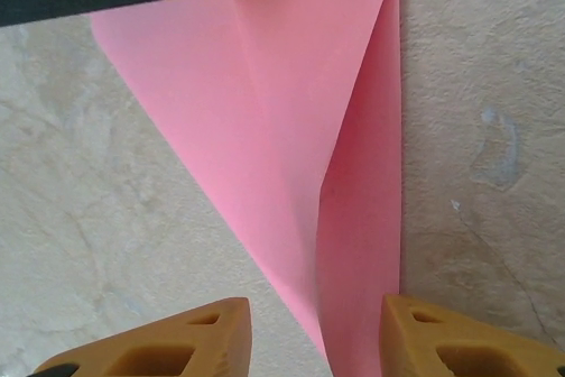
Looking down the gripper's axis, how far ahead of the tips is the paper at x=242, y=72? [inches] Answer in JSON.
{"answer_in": 1.5}
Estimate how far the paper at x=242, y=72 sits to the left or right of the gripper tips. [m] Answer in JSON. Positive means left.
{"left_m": 0.019}
